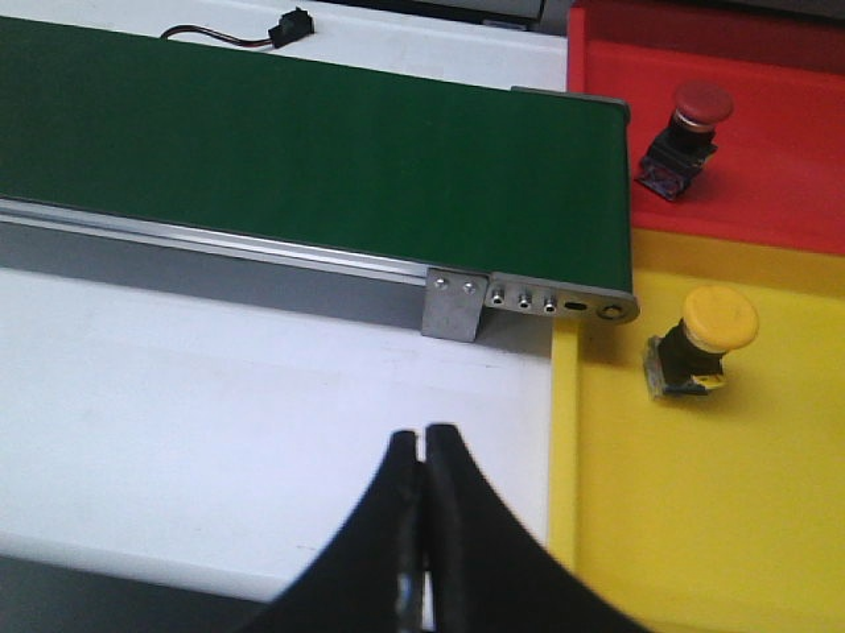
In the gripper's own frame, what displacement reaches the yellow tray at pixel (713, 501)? right by 15.4 cm; down by 15.4 cm; forward by 19.6 cm
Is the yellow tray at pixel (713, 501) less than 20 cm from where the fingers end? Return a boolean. false
